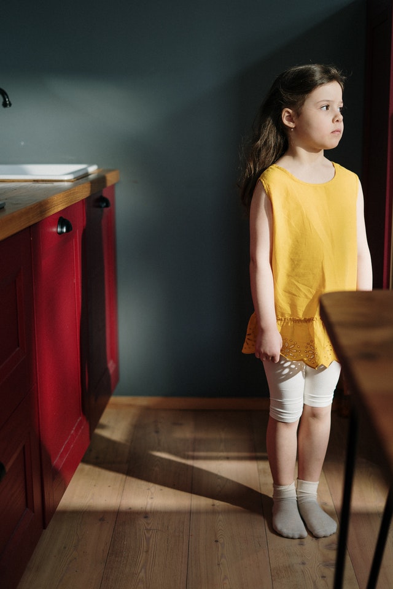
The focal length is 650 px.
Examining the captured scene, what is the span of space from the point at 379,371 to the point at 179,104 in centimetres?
176

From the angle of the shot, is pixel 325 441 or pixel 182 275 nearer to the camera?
pixel 325 441

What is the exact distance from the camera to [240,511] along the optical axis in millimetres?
1697

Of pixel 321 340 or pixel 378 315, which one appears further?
pixel 321 340

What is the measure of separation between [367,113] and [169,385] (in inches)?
45.4

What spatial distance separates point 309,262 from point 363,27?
0.97 m

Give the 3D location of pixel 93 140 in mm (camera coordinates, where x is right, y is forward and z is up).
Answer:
(-350, 2189, 522)

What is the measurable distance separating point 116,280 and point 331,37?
3.53 ft

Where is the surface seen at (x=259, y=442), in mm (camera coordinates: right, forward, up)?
(204, 2094, -480)

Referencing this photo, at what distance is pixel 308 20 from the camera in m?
2.07

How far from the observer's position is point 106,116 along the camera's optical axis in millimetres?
2164

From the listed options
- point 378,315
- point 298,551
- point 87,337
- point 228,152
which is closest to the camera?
point 378,315

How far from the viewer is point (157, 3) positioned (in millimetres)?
2082

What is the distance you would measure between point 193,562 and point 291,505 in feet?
1.01

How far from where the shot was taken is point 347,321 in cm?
69

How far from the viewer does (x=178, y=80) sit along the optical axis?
213 cm

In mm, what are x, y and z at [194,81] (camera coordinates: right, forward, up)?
(-5, 2127, 699)

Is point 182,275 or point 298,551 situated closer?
point 298,551

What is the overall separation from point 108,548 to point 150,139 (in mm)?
1297

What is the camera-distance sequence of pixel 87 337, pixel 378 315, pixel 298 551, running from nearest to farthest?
pixel 378 315, pixel 298 551, pixel 87 337

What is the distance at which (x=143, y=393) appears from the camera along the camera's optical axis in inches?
93.1

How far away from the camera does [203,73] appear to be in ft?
6.96

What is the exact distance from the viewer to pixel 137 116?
2.16 meters
